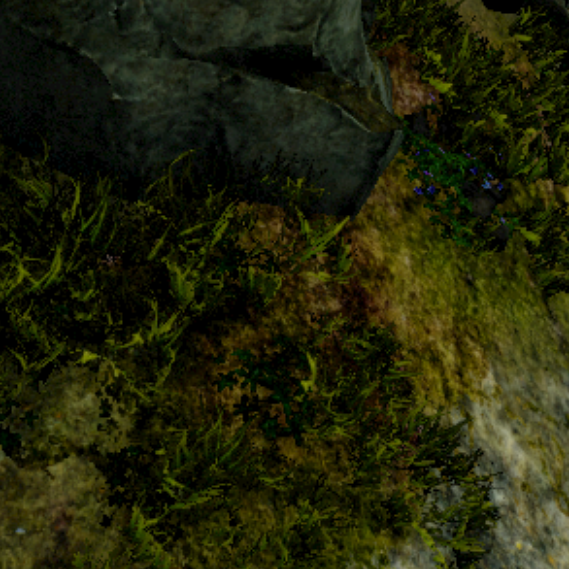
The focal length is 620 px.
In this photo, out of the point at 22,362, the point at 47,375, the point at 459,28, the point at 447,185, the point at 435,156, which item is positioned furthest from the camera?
the point at 459,28

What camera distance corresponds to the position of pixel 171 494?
2828 millimetres

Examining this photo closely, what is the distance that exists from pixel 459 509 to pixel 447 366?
3.32ft

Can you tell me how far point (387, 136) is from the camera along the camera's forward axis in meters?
4.20

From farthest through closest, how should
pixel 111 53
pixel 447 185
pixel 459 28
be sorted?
pixel 459 28
pixel 447 185
pixel 111 53

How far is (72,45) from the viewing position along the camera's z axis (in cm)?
322

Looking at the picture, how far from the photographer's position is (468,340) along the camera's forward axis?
15.8 feet

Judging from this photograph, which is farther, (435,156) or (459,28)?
(459,28)

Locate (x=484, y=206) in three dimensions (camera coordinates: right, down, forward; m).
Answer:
(1.67, -0.67, 5.39)

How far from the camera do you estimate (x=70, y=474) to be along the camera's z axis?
2.86 m

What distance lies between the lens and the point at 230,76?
3.64 meters

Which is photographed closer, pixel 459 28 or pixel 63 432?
pixel 63 432

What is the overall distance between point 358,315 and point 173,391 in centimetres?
146

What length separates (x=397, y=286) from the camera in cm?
458

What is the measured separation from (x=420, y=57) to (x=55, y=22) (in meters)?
3.65

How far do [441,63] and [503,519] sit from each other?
4068 millimetres

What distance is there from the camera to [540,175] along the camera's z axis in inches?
225

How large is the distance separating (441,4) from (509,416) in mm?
4354

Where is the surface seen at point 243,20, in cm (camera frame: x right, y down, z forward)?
(-24, -150, 345)

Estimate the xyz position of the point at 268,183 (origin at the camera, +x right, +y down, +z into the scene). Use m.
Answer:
(-0.12, -0.70, 4.24)

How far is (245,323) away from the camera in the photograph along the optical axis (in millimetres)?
3753

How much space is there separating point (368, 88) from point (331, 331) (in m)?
1.73
